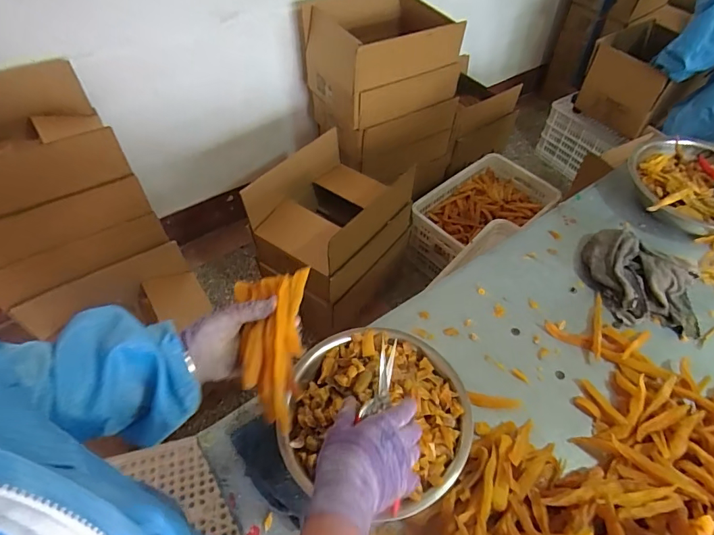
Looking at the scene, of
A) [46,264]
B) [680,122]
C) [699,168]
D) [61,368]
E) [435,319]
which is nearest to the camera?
[61,368]

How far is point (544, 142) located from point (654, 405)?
6.631 feet

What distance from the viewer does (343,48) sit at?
56.64 inches

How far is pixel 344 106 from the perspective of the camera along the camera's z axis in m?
1.569

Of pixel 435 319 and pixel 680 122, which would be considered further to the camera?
pixel 680 122

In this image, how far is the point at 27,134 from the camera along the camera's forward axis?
45.64 inches

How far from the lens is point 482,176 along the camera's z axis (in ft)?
6.218

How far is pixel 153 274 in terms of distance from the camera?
1.394 meters

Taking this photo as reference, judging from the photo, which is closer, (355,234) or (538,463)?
(538,463)

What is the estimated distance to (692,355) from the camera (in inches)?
29.33

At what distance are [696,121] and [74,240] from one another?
2.117 meters

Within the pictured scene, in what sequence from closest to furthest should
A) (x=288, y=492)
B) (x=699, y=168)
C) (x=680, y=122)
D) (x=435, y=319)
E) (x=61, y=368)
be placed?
(x=61, y=368) → (x=288, y=492) → (x=435, y=319) → (x=699, y=168) → (x=680, y=122)

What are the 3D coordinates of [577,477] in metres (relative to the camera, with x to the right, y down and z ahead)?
(0.315, 0.299, 0.621)

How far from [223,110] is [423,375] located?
1452mm

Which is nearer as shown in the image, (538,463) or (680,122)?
(538,463)

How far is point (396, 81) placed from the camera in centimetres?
146.4

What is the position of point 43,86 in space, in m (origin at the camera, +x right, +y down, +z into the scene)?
(-0.746, -0.436, 1.115)

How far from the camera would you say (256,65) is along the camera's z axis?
64.79 inches

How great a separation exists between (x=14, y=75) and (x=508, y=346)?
1248 millimetres

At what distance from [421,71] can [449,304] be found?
1.009 metres

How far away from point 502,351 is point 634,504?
283 millimetres

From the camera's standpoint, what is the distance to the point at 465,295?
82.6 centimetres

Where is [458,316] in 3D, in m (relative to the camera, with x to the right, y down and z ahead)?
(0.186, 0.088, 0.798)
